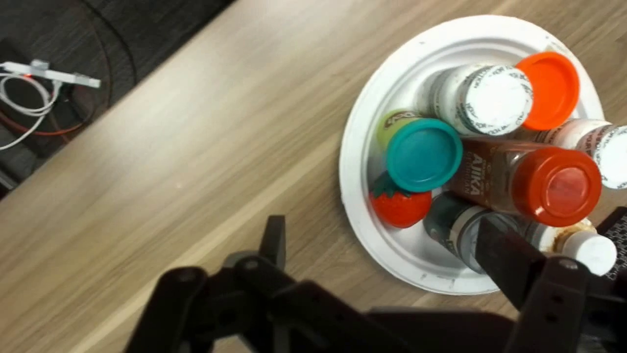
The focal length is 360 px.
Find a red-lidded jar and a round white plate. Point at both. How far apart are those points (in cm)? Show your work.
Red-lidded jar: pixel (532, 179), depth ≈ 19.6 cm
Round white plate: pixel (495, 39), depth ≈ 26.3 cm
Gap in the image plane ≈ 10.3 cm
Depth gap = 26.3 − 19.6 = 6.7 cm
Straight-line distance = √(gap in the image plane² + depth gap²) = √(10.3² + 6.7²) = 12.3 cm
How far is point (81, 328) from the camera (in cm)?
29.6
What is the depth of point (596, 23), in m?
0.289
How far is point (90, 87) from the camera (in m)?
1.242
